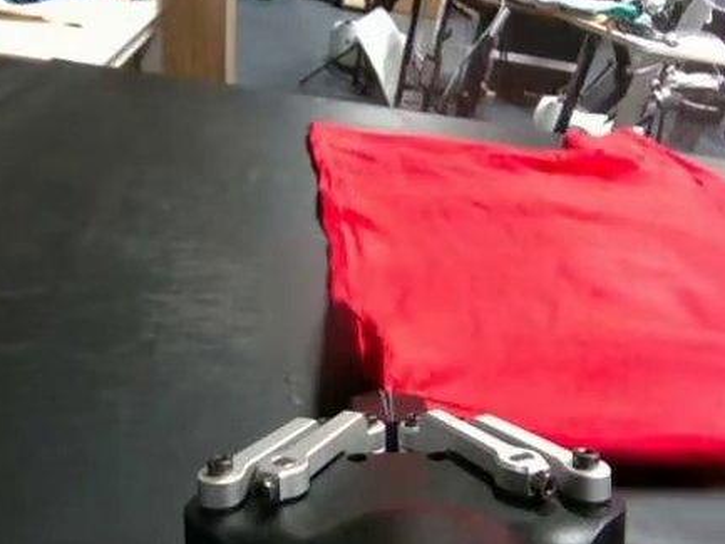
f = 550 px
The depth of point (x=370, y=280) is 14 inches.
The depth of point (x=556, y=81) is 148 inches.
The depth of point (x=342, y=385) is 11 inches.
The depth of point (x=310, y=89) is 127 inches.
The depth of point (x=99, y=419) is 9 inches.
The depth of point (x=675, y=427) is 11 inches.
